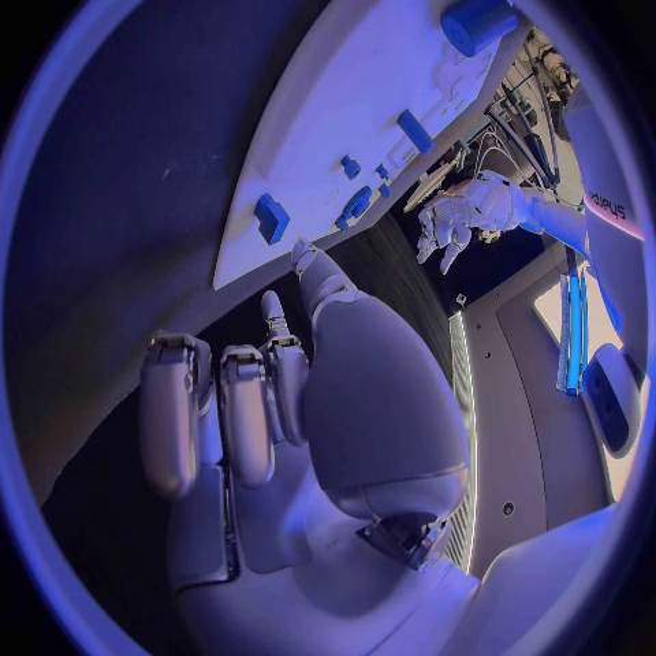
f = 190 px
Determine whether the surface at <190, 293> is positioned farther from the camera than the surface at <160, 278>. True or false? true
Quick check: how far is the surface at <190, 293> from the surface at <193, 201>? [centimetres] 8.5 cm
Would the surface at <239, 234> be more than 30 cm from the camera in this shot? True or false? false
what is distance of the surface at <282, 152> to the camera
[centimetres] 8.2 cm
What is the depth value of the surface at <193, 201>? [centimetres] 8.1 cm
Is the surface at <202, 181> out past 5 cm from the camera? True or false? true
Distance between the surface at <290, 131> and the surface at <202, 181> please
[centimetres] 5.2 cm
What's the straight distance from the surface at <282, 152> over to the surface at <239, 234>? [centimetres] 7.3 cm
